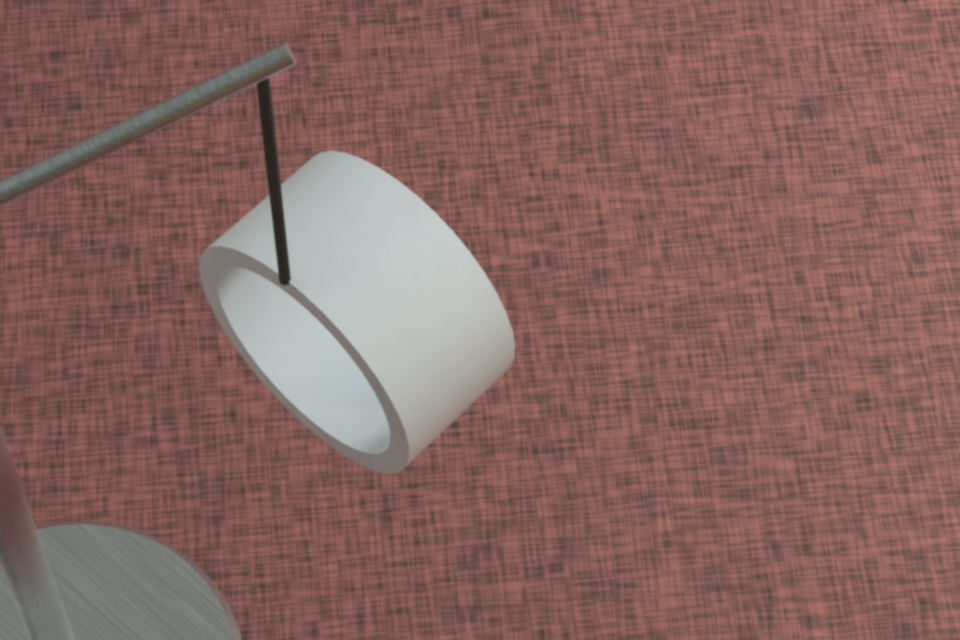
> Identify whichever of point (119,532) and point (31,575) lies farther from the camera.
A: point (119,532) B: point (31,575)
A
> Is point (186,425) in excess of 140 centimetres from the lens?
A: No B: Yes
A
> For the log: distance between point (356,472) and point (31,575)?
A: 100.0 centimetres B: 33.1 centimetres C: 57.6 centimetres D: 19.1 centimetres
D
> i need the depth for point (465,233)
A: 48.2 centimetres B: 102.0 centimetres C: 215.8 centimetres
B
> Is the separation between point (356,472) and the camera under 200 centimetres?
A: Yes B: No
A
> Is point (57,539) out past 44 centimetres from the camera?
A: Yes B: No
A
